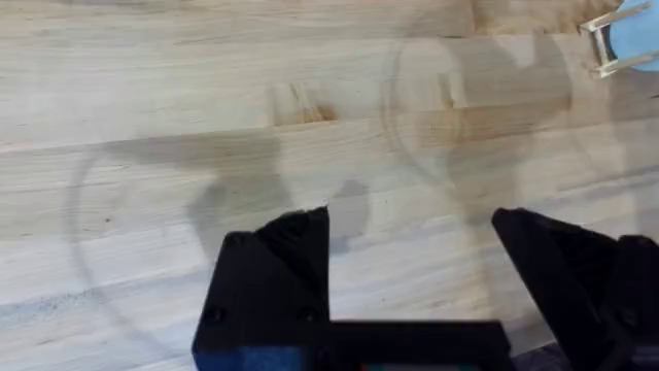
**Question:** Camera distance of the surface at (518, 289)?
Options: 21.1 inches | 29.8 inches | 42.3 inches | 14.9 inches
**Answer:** 21.1 inches

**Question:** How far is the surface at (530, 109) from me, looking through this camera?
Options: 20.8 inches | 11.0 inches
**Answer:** 20.8 inches

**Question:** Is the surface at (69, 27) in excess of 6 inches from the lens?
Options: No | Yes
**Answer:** Yes

